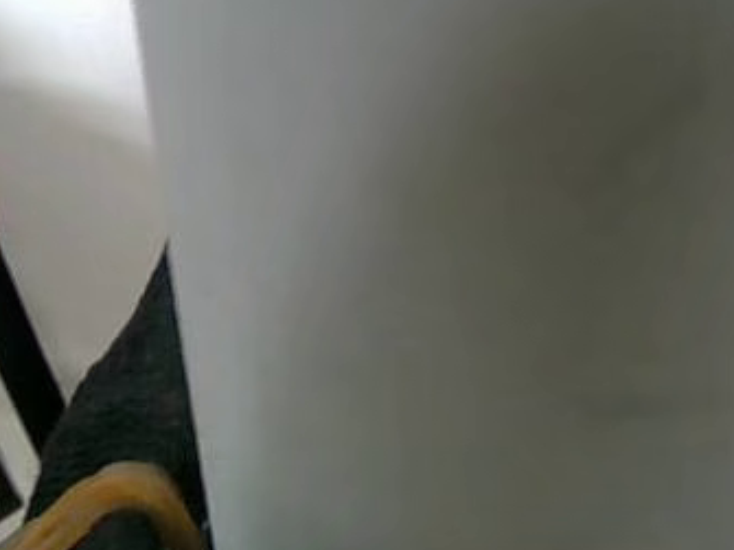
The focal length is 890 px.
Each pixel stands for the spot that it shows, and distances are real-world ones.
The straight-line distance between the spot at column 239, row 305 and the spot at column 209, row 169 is 0.010 metres.
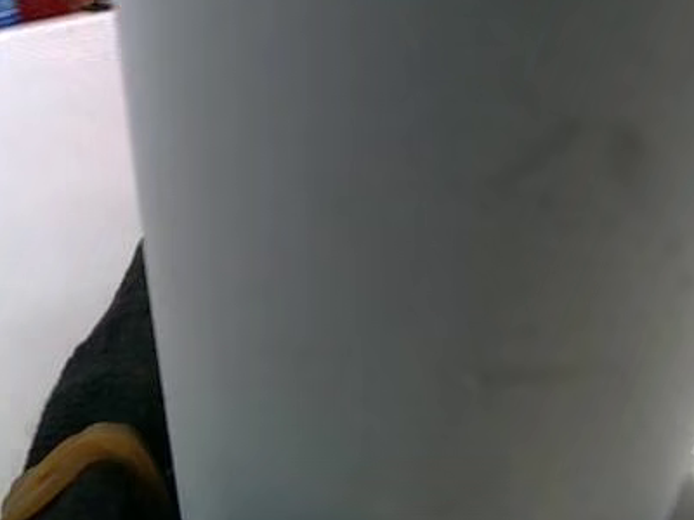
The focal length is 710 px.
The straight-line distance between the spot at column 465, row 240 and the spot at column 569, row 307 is 0.011 metres.
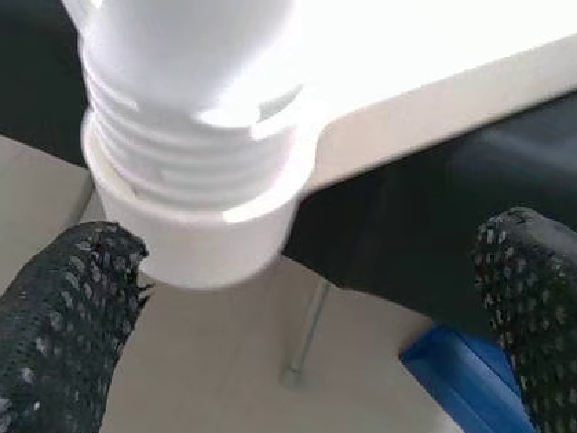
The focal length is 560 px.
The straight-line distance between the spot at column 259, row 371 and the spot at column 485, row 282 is 0.821 metres.
